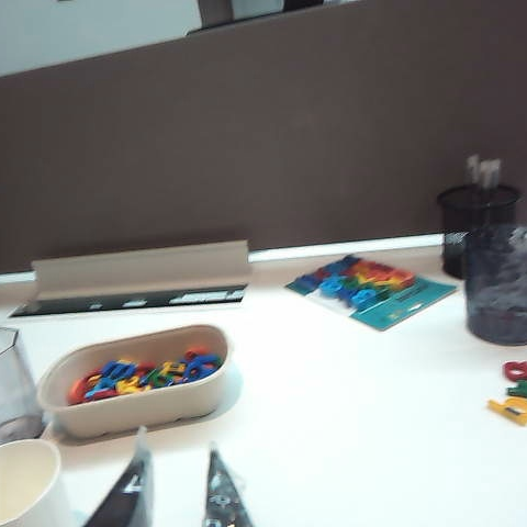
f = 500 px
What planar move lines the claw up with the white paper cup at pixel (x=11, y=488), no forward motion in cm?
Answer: left: 14.1 centimeters, down: 23.3 centimeters
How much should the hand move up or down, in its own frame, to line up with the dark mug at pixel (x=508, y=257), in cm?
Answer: down: 14.7 centimeters
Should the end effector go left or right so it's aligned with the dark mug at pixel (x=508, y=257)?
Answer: right
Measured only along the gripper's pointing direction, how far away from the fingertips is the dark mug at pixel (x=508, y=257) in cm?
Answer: around 32.4 centimeters
